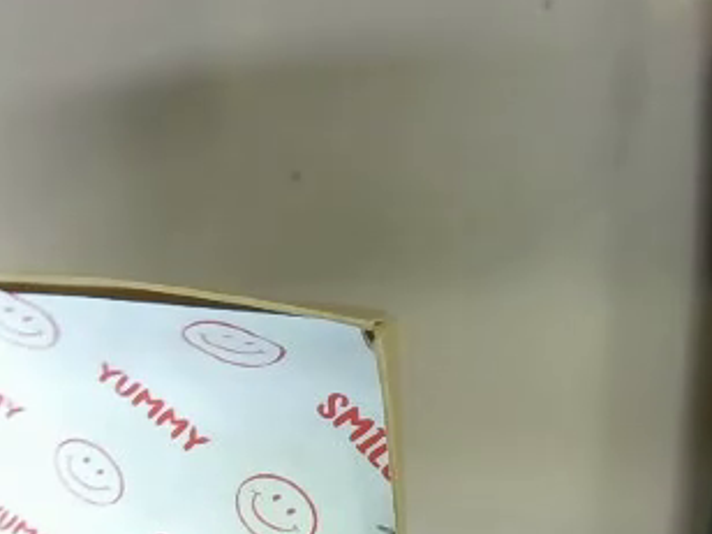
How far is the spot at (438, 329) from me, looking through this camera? 30cm
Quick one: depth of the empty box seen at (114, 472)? 15cm
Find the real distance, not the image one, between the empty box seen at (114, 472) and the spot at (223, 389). 3cm
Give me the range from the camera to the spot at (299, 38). 27cm
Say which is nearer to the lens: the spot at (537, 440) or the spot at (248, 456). the spot at (248, 456)
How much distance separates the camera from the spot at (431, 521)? 33cm
